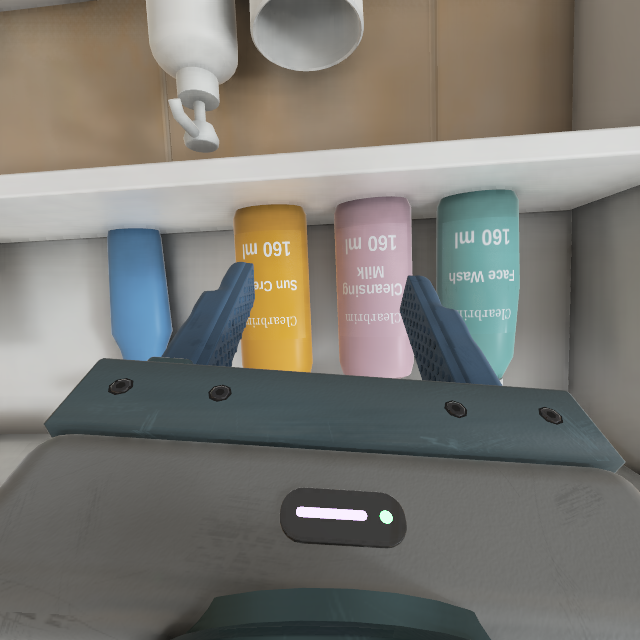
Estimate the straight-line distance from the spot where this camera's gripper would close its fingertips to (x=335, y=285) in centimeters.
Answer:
15.6

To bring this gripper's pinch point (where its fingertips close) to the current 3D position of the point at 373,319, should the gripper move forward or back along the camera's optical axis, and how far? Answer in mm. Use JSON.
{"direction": "forward", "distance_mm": 72}

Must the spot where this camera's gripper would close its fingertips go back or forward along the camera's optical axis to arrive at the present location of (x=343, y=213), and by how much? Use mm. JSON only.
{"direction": "forward", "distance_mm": 76}

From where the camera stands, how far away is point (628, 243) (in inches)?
9.42

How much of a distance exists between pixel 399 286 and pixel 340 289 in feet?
0.14

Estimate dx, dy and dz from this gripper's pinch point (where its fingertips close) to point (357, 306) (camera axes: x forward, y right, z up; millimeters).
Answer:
(76, 22, -6)

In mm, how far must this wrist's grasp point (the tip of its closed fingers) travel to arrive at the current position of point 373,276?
78

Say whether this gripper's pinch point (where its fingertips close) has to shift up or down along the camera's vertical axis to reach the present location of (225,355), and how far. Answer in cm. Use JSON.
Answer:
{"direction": "down", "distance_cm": 2.8}

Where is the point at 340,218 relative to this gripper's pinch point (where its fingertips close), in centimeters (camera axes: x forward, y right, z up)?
(7.8, 1.0, 5.7)

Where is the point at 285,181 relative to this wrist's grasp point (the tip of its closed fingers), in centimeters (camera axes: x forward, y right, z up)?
(2.6, -2.4, 6.2)

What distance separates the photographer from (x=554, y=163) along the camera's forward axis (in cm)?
17.9

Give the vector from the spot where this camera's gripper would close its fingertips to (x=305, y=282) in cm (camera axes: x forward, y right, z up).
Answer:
(8.5, -1.5, 1.2)

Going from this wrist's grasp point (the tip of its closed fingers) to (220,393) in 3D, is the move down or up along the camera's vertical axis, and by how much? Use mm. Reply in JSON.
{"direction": "down", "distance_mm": 31}

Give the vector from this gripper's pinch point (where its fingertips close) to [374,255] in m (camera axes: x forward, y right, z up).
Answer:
(0.068, 0.033, 0.029)

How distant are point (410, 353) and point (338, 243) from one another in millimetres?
95

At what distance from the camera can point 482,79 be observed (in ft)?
0.97

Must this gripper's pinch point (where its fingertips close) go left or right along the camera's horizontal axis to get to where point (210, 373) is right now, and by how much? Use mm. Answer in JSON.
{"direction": "left", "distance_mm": 29}

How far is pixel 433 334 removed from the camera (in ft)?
0.39

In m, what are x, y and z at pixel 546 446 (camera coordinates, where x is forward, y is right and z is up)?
(0.066, 0.044, -0.025)

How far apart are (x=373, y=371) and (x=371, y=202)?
117 millimetres
